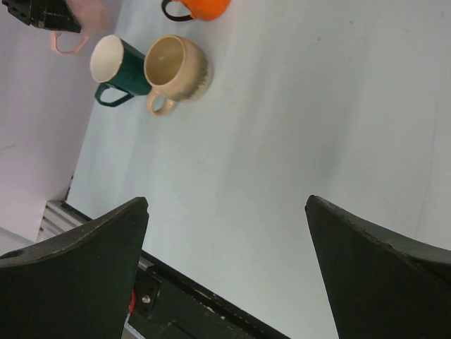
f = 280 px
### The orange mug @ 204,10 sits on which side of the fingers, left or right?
left

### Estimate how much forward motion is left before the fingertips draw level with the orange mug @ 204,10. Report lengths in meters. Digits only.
0.435

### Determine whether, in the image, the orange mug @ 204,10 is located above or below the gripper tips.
above

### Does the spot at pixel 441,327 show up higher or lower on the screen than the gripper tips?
lower

